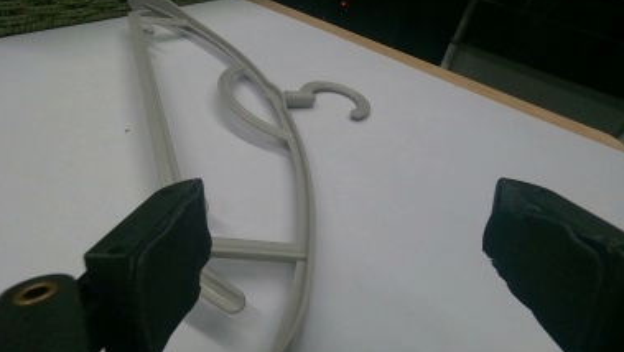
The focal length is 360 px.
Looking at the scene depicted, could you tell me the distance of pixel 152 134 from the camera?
23.6cm

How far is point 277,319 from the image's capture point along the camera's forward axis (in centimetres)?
16.2

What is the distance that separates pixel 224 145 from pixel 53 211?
0.344 feet

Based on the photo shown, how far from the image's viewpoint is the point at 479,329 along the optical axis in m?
0.177

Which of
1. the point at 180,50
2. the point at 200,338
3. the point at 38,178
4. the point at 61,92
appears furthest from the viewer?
the point at 180,50

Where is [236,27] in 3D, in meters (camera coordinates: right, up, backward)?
(-0.090, 0.178, -0.425)

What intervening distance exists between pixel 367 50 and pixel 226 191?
0.315 m

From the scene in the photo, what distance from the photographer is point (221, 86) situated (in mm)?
302

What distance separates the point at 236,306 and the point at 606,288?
0.136 metres

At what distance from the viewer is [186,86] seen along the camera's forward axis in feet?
0.985

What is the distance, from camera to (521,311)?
7.45 inches

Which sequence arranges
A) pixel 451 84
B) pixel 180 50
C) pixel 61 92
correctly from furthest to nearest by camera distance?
pixel 451 84 → pixel 180 50 → pixel 61 92

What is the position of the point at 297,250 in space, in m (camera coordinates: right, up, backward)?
(-0.008, -0.040, -0.191)

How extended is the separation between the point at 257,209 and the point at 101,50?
233mm

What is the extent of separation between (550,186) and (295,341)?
24.8cm

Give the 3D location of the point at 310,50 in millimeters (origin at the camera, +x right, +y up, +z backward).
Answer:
(-2, 146, -414)

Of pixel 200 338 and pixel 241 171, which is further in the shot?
pixel 241 171

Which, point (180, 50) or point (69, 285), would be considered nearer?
point (69, 285)

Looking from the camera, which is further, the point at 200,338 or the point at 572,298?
the point at 200,338

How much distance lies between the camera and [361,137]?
29.1 centimetres

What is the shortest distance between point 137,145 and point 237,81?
0.403 ft

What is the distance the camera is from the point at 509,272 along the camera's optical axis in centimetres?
8.5

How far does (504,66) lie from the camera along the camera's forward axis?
1.513 m
